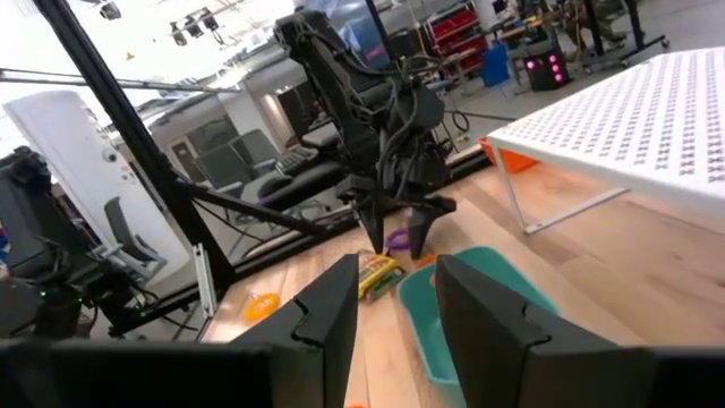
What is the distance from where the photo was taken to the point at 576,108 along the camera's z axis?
1.250 feet

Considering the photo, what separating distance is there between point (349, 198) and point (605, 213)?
323 mm

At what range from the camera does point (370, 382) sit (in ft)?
1.161

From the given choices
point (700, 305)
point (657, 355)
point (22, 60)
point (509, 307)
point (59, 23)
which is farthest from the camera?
point (22, 60)

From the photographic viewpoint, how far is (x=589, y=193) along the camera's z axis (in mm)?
488

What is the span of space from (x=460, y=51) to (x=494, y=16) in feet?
1.897

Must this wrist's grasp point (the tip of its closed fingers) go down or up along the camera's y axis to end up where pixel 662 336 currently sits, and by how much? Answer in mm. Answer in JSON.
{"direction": "down", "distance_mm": 77}

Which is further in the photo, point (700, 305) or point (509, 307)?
point (700, 305)

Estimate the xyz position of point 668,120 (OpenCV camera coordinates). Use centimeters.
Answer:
(22.2, -6.3, 26.6)

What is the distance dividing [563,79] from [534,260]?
468.1 cm

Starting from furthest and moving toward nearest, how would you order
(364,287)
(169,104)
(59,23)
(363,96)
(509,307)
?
(169,104), (59,23), (363,96), (364,287), (509,307)

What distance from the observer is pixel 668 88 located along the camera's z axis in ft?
1.045

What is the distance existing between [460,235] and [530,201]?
0.115 meters

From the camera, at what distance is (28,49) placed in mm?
3033

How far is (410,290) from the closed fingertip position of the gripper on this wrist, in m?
0.265

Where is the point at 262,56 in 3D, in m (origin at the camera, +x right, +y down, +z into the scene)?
(-1.222, -1.823, 4.434)

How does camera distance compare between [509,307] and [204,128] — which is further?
[204,128]

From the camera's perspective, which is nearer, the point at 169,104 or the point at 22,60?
the point at 22,60

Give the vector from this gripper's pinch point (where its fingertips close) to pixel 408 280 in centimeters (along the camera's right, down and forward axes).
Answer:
(3.4, 5.4, 25.8)

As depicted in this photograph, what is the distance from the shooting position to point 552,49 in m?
4.208

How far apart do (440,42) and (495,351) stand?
5492mm

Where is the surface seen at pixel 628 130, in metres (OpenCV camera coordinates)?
(0.202, -0.058, 0.279)

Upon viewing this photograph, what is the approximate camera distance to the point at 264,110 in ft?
14.747

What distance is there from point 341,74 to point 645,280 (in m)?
0.470

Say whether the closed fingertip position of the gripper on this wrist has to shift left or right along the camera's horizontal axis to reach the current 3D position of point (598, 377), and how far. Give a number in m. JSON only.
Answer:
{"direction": "right", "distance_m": 0.017}

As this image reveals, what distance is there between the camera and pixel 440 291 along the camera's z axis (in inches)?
3.93

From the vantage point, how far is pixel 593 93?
0.402 meters
